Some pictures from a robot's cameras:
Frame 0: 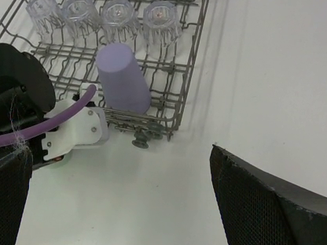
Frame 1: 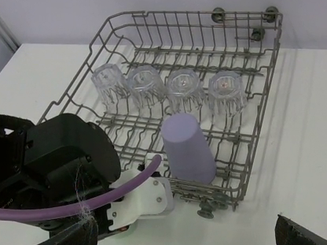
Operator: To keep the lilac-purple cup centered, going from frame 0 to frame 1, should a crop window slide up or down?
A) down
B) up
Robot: A)
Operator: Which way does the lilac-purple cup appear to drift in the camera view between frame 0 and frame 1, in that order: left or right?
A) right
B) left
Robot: A)
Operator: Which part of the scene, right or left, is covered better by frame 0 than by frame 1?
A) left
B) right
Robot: B)
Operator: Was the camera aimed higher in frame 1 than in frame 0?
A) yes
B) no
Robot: A)
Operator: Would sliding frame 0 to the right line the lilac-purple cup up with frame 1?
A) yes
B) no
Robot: A)
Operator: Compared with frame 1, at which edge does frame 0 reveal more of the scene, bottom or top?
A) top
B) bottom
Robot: B)
